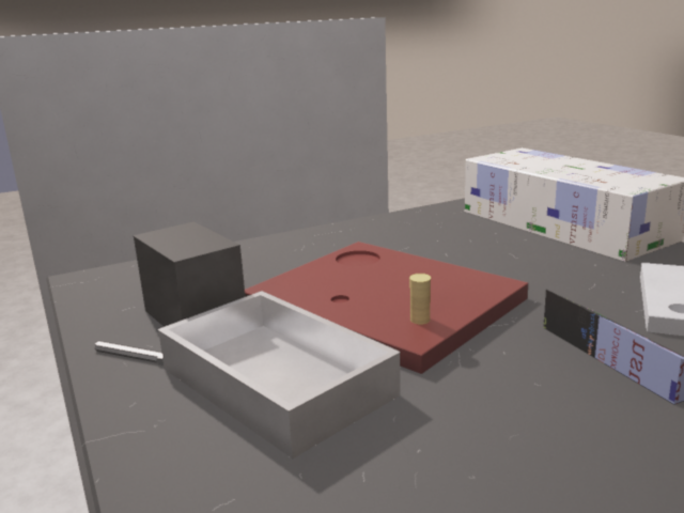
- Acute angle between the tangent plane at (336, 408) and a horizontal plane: 90 degrees
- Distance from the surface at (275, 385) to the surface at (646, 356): 0.206 metres
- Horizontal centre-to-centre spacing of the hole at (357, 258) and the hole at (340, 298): 0.082 metres
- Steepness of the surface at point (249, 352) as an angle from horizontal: 0 degrees
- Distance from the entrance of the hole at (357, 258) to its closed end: 0.003 metres
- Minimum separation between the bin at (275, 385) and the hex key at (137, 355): 0.004 metres
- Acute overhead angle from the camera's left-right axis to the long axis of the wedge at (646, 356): 66 degrees
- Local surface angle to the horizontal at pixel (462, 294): 0 degrees
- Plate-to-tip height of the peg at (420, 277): 0.030 metres
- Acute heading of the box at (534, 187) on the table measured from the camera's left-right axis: 57 degrees
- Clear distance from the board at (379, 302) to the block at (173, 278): 0.011 metres
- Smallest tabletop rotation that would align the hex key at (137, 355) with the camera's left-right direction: 23 degrees
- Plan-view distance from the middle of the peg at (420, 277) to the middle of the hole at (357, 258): 0.125 metres
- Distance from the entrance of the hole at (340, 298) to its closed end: 0.003 metres
